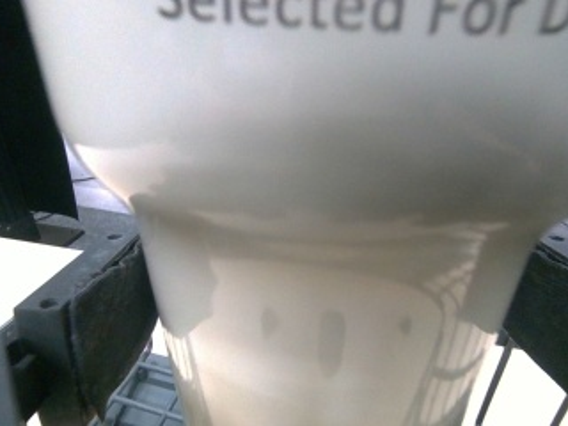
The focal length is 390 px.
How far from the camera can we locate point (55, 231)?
1.35 metres

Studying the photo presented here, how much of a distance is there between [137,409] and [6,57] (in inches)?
50.07

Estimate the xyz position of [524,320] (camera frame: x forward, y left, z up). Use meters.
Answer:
(0.081, -0.051, -0.023)

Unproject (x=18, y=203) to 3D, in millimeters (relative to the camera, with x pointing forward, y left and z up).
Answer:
(1272, 870, 32)

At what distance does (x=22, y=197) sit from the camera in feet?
4.20

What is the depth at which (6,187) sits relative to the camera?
1.22m

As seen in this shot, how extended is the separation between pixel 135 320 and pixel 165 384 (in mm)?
142

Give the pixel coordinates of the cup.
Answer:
(315,178)

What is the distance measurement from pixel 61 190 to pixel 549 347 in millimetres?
1458

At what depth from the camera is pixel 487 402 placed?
231mm

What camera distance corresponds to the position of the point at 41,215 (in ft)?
4.39

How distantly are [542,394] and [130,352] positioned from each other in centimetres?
26.4

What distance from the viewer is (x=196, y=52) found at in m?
0.04

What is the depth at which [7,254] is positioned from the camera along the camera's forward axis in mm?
359

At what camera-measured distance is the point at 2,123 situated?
46.43 inches
